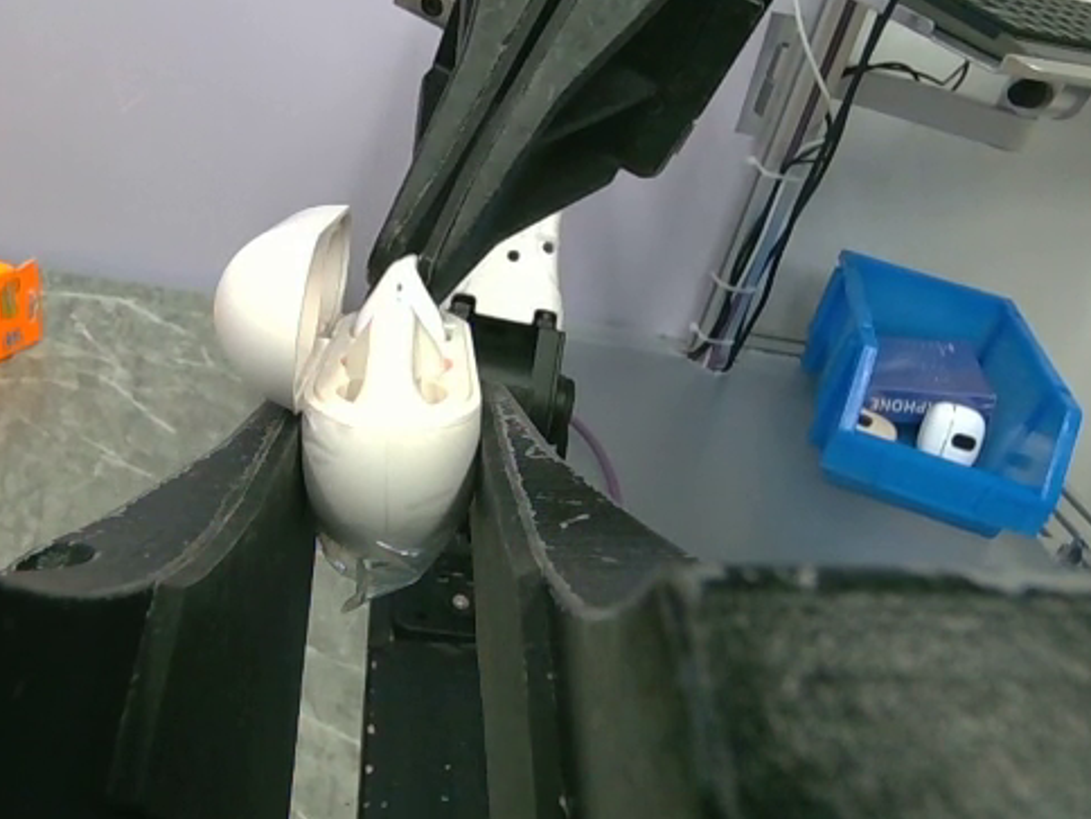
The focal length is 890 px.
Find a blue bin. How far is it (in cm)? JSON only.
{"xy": [927, 483], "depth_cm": 64.1}
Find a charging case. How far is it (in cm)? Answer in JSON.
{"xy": [382, 377], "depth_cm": 11.3}
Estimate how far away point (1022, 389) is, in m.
0.694
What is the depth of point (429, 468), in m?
0.109
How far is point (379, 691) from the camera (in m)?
0.443
